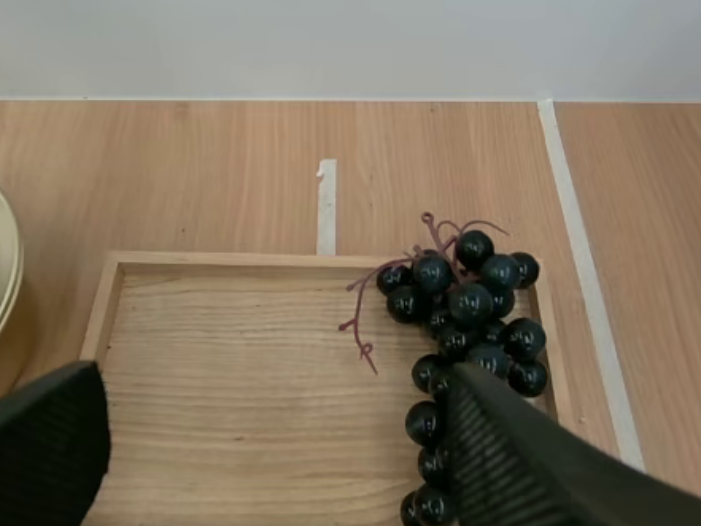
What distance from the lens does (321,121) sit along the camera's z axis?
451mm

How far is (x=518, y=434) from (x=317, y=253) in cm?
31.2

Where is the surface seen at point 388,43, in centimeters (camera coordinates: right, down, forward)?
(2.6, -15.1, 41.6)

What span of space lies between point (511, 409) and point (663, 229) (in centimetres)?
36.1

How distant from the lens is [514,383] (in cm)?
31.6

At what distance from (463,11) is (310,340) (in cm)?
23.2

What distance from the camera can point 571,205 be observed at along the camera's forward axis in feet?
1.358

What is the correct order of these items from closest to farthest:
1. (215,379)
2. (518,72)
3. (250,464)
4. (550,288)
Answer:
(250,464), (215,379), (550,288), (518,72)

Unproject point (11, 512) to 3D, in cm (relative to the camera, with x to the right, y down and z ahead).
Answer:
(-4.7, 3.5, 8.7)

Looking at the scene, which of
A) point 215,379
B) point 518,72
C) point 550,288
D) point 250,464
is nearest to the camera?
point 250,464

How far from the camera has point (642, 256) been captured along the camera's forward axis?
39.5 cm

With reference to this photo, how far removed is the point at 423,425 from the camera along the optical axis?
29.3 cm

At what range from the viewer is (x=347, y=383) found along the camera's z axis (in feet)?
1.127

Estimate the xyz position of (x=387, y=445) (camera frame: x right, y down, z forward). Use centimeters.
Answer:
(1.9, 9.5, 32.7)

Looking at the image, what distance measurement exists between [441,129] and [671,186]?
16.4cm

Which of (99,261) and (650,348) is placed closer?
(650,348)

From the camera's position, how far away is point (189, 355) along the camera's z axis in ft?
1.149

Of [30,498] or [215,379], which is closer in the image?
[30,498]

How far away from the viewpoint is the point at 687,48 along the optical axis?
41.8 cm

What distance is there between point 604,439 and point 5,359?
1.062ft

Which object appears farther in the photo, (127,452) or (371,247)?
(371,247)

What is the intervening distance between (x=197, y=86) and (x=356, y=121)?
4.78 inches

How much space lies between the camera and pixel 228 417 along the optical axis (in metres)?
0.334
